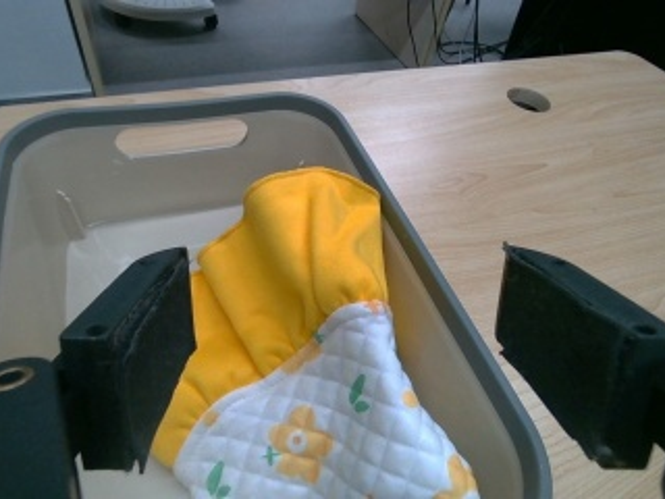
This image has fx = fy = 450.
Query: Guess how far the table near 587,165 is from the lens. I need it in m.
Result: 0.450 m
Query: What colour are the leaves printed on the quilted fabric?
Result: Green
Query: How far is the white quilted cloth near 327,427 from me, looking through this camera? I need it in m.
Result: 0.191 m
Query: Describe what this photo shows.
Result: A beige bin with a grey rim sits on a light wooden table, holding a yellow cloth item with a white quilted part printed with flowers. Two black gripper fingers reach in from the left and right. Behind the table there is a grey floor with some dark cables.
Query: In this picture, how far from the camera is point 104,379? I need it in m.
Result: 0.063 m
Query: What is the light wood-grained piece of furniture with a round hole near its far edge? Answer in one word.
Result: Table
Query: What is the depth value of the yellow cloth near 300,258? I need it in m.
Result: 0.202 m
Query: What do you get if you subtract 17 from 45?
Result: Subtracting 17 from 45 gives 28.
